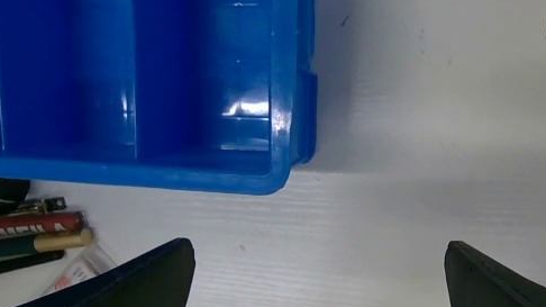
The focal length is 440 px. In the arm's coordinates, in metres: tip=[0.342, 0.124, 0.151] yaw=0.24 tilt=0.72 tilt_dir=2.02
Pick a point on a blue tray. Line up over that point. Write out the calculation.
Blue tray: at (138, 55)
Where the gripper would land: (366, 187)
Error right in the picture ≈ -0.118 m
Error up in the picture ≈ 0.076 m
Picture right, in the arm's axes = (cos(yaw), sin(yaw)) = (cos(0.24), sin(0.24)) = (0.971, 0.238)
Picture up, in the arm's axes = (-sin(yaw), cos(yaw)) = (-0.238, 0.971)
Move = error right × picture right + error up × picture up = -0.118 × (0.971, 0.238) + 0.076 × (-0.238, 0.971) = (-0.133, 0.046) m
Target = tip + move = (0.342, 0.124) + (-0.133, 0.046) = (0.209, 0.170) m
Distance to move = √((-0.133)² + 0.046²) = 0.141 m
Already lined up (within 0.02 m)? 0.141 ≥ 0.02, so no
